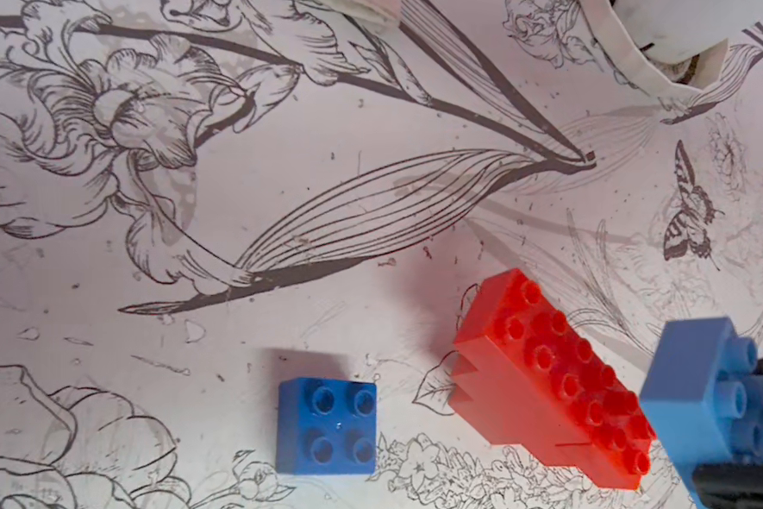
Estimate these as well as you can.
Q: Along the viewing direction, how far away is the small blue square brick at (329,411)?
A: 20.1 centimeters
